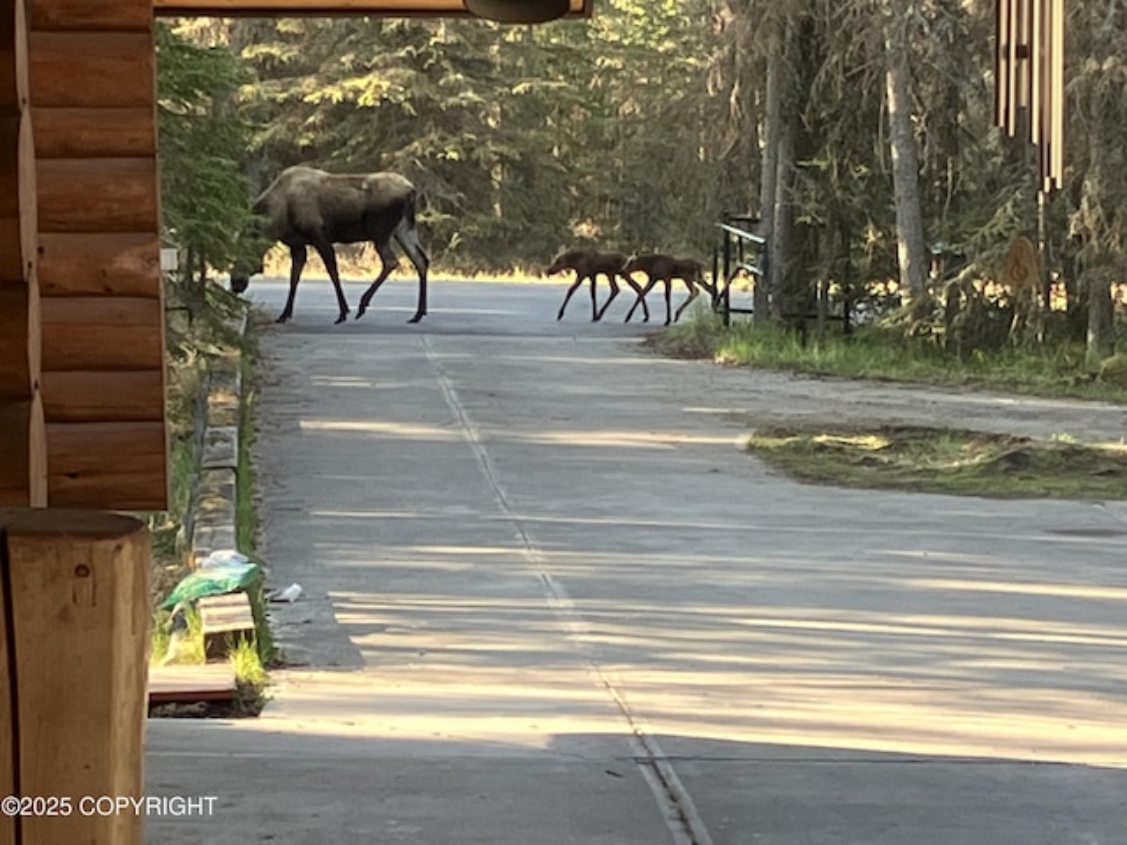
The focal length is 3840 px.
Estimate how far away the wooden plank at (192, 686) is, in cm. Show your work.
Endpoints: (147, 686), (235, 681)
Physical size: about 29.0 cm
Apparent size = sqrt((235 - 147)^2 + (686 - 681)^2) = 88 px
Depth = focal length * physical size / apparent size = 3840 * 29.0 / 88 = 1265.5 cm
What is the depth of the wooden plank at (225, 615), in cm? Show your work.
Endpoints: (199, 617), (252, 610)
Physical size: about 19.6 cm
Apparent size = sqrt((252 - 199)^2 + (617 - 610)^2) = 53 px
Depth = focal length * physical size / apparent size = 3840 * 19.6 / 53 = 1420.1 cm
